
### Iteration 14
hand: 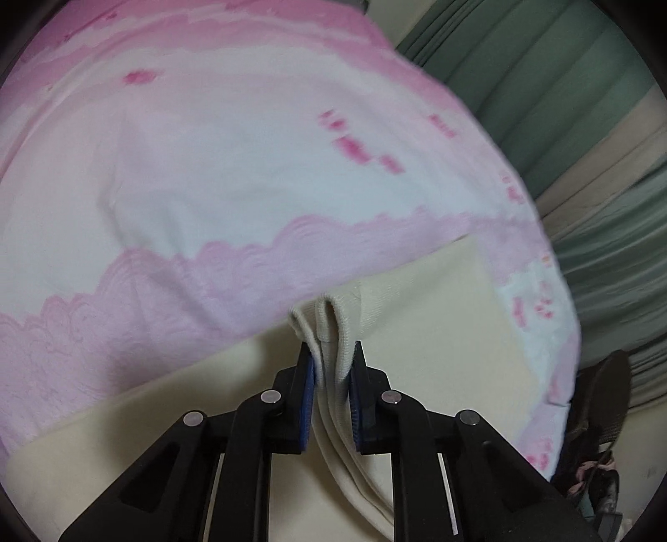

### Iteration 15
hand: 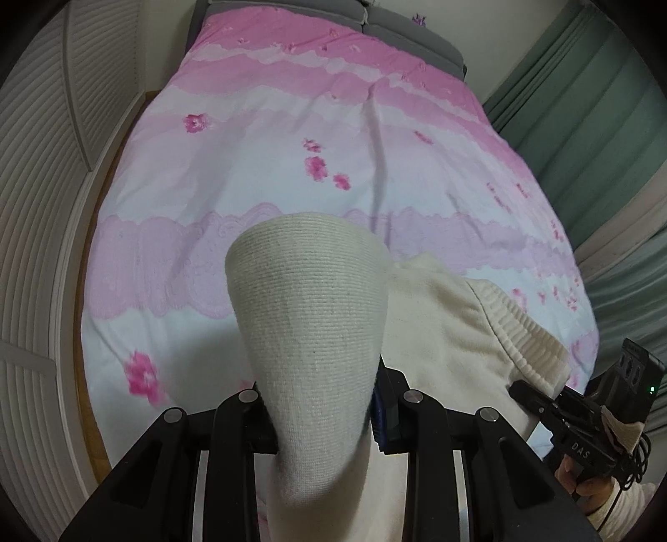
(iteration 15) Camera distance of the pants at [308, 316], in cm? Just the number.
7.5

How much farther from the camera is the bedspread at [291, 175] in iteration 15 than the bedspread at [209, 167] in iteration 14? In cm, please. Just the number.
19.0

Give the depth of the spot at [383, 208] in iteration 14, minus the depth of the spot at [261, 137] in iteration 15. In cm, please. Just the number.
-12.8

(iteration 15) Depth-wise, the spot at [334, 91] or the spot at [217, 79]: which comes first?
spot at [217, 79]

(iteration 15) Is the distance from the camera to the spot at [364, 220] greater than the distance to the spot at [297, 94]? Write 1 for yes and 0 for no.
0

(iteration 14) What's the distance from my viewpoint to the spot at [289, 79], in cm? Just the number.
26.9

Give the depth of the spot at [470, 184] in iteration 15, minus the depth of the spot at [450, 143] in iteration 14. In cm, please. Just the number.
13.1

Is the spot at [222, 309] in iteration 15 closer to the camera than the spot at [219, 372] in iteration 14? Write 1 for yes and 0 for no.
0

